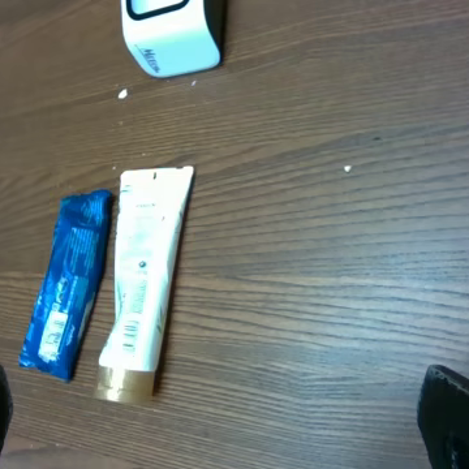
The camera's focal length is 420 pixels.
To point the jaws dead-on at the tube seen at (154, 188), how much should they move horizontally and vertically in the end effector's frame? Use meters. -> To line the gripper up with the tube seen at (154, 188) in its own frame, it should move 0.06m to the left and 0.06m down.
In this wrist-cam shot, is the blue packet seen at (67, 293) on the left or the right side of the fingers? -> Pretty sure it's left.
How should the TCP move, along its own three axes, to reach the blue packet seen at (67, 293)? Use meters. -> Move 0.14m to the left, 0.14m down and 0.26m forward.
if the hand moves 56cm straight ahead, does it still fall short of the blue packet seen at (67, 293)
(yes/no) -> No.
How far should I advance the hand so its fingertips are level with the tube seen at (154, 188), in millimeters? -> 314mm.
